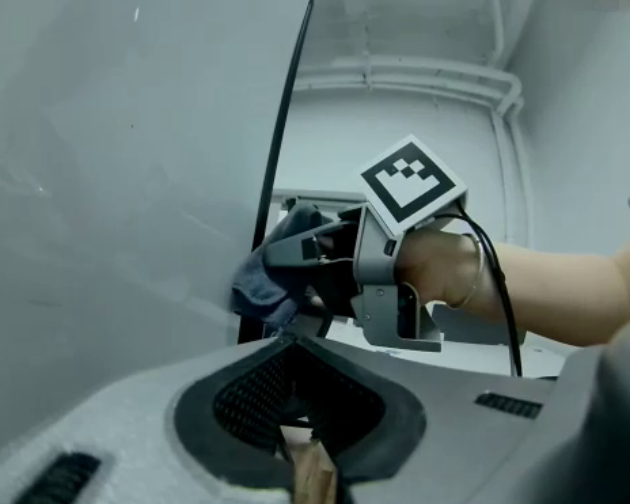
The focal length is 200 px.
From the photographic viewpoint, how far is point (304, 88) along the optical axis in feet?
5.317

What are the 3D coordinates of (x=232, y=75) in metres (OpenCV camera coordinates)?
(-0.077, -0.175, 0.151)

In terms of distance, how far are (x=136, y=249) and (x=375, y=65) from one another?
6.653 feet

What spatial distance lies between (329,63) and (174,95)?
195.0cm

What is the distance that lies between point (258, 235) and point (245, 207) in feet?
0.154

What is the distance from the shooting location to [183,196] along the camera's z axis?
0.440 ft

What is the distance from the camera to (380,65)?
128.1 centimetres

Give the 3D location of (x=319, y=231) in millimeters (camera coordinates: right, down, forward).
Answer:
(4, -17, 172)

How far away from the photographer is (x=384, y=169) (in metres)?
0.146

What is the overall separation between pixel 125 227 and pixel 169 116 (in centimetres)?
8.4

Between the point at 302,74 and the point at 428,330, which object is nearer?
the point at 428,330

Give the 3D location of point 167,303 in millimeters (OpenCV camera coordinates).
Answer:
(-115, 43, 136)

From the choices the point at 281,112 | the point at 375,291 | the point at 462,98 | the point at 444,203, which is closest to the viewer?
the point at 444,203

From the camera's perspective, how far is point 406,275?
0.162 m

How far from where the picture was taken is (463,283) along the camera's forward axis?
14.6cm

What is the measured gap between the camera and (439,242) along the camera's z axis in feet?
0.502

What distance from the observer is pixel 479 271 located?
0.459 ft

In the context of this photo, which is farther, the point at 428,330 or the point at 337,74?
the point at 337,74

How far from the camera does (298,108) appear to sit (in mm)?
1805

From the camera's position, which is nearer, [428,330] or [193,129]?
[193,129]

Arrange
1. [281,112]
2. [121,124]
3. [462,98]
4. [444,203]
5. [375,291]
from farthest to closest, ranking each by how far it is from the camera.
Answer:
1. [462,98]
2. [281,112]
3. [375,291]
4. [444,203]
5. [121,124]

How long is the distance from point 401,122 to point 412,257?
1980 mm

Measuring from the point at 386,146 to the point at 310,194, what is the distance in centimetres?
80.2
